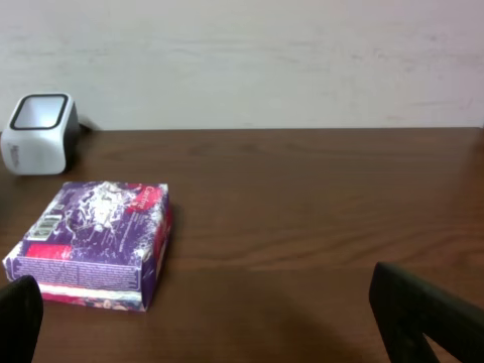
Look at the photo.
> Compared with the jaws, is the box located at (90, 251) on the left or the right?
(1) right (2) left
2
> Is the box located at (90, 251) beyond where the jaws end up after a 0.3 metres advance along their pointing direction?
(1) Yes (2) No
2
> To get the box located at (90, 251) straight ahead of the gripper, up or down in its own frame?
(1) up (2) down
2
